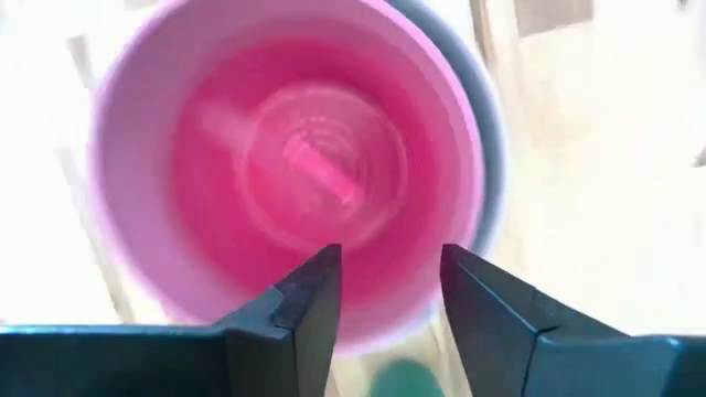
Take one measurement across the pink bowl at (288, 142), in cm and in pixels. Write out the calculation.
Actual size ~ 15.3 cm
Opposite edges: (93, 176), (482, 176)
Size in the image = 482 - 93 = 389 px
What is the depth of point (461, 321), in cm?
8.7
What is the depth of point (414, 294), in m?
0.163
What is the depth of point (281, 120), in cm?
19.7
